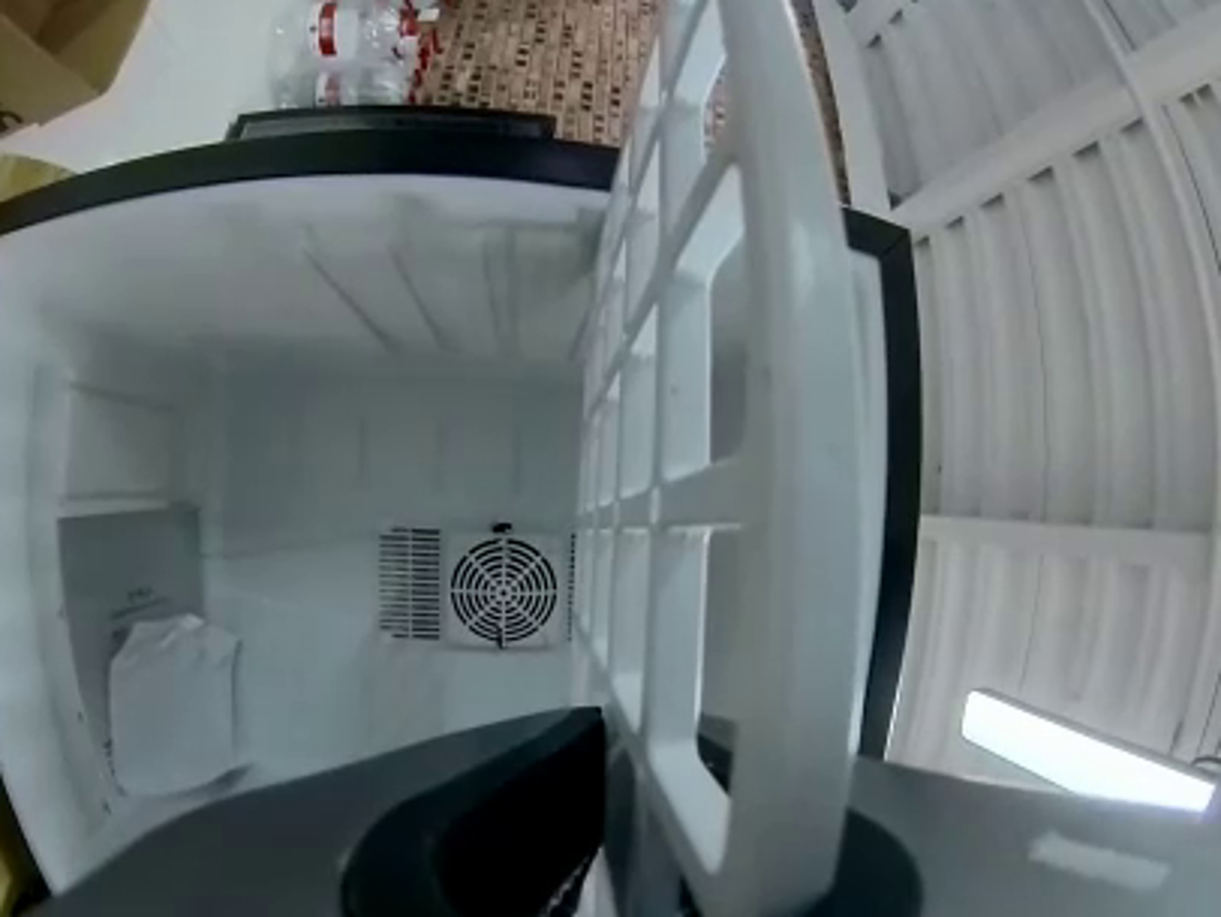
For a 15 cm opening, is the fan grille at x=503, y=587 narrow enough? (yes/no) Yes
